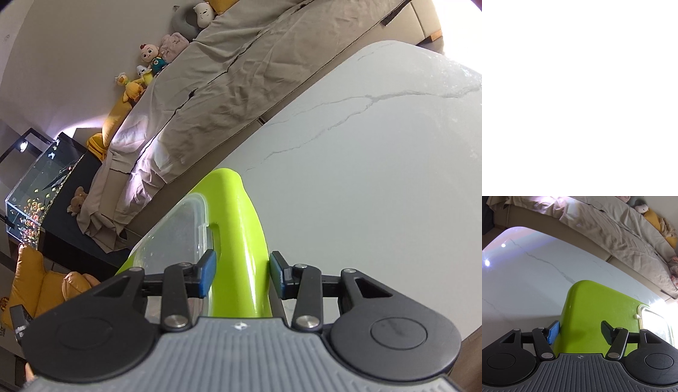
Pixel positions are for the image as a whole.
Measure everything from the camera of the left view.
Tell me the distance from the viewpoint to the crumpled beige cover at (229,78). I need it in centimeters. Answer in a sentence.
The crumpled beige cover at (229,78) is at a depth of 100.2 cm.
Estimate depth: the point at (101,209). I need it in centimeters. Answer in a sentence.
The point at (101,209) has a depth from the camera of 125.3 cm.
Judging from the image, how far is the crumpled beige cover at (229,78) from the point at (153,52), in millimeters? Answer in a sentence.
The crumpled beige cover at (229,78) and the point at (153,52) sit about 777 mm from each other.
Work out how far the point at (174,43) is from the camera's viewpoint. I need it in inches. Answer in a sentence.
From the viewpoint of this photo, the point at (174,43) is 48.4 in away.
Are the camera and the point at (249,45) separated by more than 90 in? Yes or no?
no
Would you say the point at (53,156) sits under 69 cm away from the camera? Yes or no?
no
